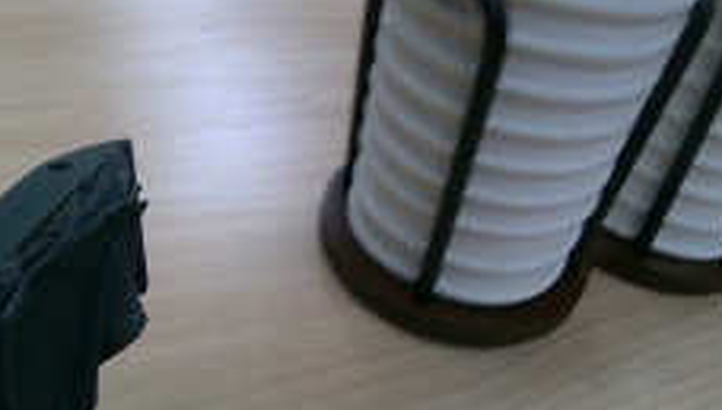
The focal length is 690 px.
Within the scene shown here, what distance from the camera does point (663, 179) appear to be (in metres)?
0.262

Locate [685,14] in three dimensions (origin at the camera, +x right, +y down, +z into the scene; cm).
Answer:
(9.0, -5.3, 18.8)

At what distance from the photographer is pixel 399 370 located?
0.752ft

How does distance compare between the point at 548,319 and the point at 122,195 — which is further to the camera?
the point at 548,319

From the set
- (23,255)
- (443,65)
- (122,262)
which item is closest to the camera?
(23,255)

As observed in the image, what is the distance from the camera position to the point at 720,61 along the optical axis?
0.230 m

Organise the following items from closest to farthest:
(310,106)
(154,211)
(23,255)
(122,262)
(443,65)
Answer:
(23,255), (122,262), (443,65), (154,211), (310,106)

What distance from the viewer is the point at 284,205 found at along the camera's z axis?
0.925 ft

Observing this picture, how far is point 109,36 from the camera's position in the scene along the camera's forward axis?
1.187 ft

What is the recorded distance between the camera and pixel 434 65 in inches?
7.63

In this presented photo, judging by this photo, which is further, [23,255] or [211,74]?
[211,74]

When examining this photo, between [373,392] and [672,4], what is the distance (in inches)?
5.61

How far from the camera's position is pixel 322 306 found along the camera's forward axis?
9.60 inches

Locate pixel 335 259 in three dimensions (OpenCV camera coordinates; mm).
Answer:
(-9, 19, 253)

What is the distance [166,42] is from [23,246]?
0.318 meters

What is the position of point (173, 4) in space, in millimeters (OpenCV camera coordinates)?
(-111, -119, 403)

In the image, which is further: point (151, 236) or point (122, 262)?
point (151, 236)

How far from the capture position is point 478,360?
0.238 m

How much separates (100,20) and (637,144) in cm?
28.8

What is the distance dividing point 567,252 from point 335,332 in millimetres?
85

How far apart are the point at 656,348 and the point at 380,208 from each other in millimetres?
117

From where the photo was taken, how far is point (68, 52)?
1.121 feet

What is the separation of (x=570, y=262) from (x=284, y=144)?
0.442ft
